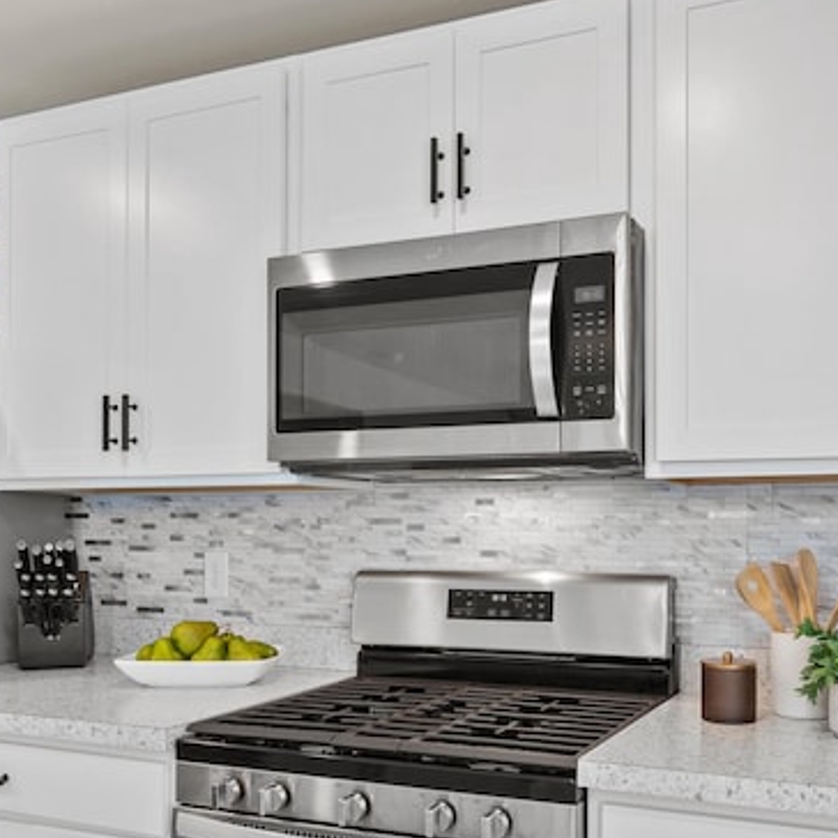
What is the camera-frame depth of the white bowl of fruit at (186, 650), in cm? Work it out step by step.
Edges: (117, 658), (277, 657)
Real size across the view ≈ 36.2 cm
Apparent size = sqrt((277 - 117)^2 + (658 - 657)^2) = 160 px
Focal length ≈ 950 px
Depth = focal length * real size / apparent size = 950 * 36.2 / 160 = 214.9 cm
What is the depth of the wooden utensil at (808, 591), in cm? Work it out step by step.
Edges: (805, 548), (814, 624)
Real size across the view ≈ 15.1 cm
Apparent size = sqrt((814 - 805)^2 + (624 - 548)^2) = 77 px
Depth = focal length * real size / apparent size = 950 * 15.1 / 77 = 186.3 cm
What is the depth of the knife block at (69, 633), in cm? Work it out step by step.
Edges: (84, 570), (83, 667)
Real size across the view ≈ 24.0 cm
Apparent size = sqrt((84 - 83)^2 + (667 - 570)^2) = 97 px
Depth = focal length * real size / apparent size = 950 * 24.0 / 97 = 235.1 cm
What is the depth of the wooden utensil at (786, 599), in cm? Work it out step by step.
Edges: (777, 561), (797, 628)
Real size across the view ≈ 13.7 cm
Apparent size = sqrt((797 - 777)^2 + (628 - 561)^2) = 70 px
Depth = focal length * real size / apparent size = 950 * 13.7 / 70 = 185.9 cm
